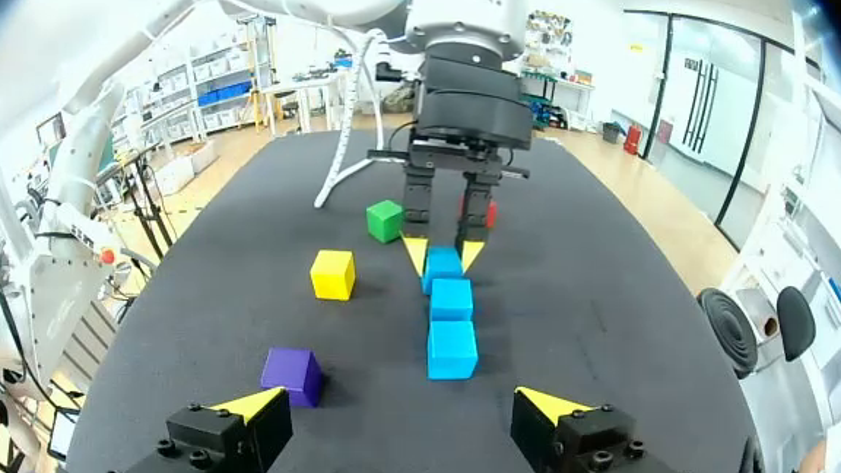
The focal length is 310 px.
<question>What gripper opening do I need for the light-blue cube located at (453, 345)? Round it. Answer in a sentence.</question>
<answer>It's about 3 cm across.</answer>
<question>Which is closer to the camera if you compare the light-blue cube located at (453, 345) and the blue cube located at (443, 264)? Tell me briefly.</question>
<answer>Should be the light-blue cube.</answer>
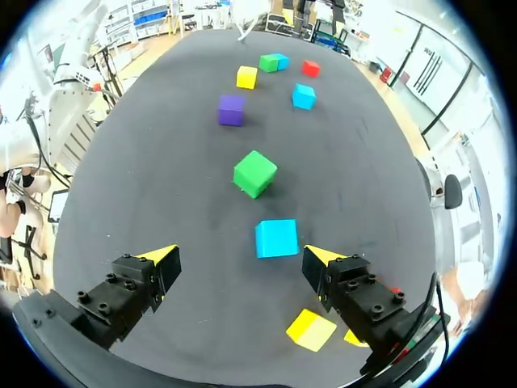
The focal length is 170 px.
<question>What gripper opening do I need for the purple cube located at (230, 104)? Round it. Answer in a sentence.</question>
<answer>It's about 3 cm across.</answer>
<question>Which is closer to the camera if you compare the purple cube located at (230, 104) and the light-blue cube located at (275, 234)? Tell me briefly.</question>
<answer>Should be the light-blue cube.</answer>
